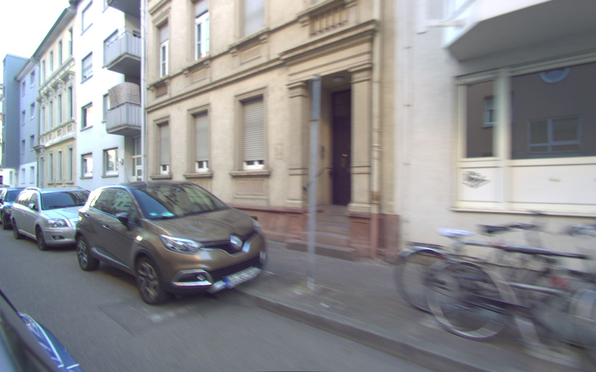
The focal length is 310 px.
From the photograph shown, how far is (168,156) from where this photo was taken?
11.3 meters

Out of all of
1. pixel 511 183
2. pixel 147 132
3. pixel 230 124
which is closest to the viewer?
pixel 511 183

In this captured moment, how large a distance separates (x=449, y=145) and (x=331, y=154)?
10.3 ft

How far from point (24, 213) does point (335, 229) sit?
8141mm

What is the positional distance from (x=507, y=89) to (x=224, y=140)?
265 inches

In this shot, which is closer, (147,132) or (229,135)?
(229,135)

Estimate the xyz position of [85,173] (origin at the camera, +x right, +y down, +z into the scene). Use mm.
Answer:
(-11973, -638, 17824)

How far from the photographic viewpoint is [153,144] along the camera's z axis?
38.9 feet

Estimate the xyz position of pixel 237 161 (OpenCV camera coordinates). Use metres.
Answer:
(-1.55, -0.62, 8.57)

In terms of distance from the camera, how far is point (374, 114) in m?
5.86

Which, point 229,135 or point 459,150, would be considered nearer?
point 459,150

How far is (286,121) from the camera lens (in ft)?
24.0

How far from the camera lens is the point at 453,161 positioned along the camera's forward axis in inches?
196

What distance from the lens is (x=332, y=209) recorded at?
7.27 meters

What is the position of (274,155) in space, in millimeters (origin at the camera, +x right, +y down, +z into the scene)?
(-465, -710, 7596)

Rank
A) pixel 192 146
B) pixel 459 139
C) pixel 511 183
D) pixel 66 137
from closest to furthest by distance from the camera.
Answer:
1. pixel 511 183
2. pixel 459 139
3. pixel 192 146
4. pixel 66 137

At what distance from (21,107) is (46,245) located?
3164 centimetres

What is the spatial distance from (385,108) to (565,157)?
2.72m

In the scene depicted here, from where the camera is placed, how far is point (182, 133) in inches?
412

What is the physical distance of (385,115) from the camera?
18.7 feet

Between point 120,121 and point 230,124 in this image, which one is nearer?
point 230,124

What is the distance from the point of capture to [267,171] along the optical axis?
761 cm

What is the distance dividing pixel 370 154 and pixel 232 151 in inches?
168
